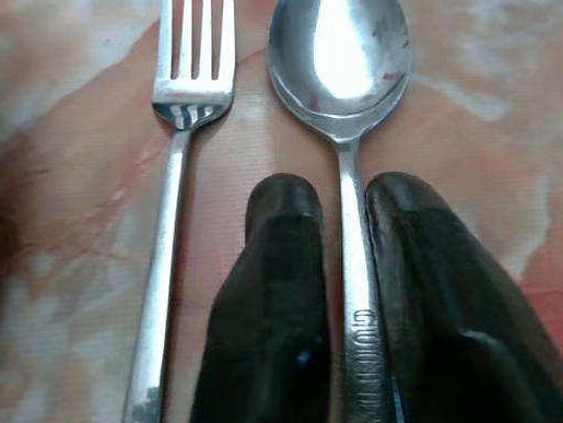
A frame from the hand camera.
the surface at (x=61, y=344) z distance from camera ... 0.092 meters
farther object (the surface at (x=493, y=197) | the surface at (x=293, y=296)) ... The surface at (x=493, y=197)
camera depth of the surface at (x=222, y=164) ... 0.112 meters
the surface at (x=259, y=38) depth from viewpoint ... 0.132 meters
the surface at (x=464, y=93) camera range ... 0.126 meters
